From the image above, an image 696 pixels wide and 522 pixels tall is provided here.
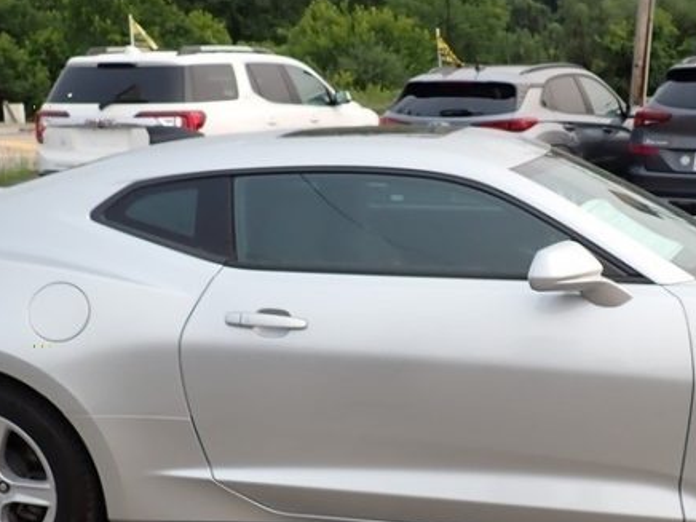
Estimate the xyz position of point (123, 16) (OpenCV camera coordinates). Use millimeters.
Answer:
(-14025, -15356, 80355)

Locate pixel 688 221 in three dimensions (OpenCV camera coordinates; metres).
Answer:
(1.24, -0.15, 4.32)

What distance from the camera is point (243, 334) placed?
365cm

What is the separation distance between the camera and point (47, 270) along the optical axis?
12.8 feet

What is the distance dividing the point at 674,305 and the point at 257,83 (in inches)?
375

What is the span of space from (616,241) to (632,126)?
24.3 feet

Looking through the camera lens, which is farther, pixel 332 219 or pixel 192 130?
pixel 192 130

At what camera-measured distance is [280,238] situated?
382cm

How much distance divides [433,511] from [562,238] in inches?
35.6

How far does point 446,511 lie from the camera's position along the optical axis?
3.53 meters

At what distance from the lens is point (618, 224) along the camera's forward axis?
149 inches

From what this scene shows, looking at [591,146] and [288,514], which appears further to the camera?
[591,146]

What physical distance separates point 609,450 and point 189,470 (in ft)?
4.21

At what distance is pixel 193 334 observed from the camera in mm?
3685

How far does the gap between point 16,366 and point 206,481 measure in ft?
2.18

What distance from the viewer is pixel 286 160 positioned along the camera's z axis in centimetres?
395

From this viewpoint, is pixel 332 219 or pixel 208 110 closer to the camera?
pixel 332 219

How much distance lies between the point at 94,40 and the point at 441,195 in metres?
81.3

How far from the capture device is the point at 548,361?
3409mm

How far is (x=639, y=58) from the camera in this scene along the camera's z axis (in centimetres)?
2476

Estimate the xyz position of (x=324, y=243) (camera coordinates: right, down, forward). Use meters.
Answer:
(-0.07, -0.05, 3.79)
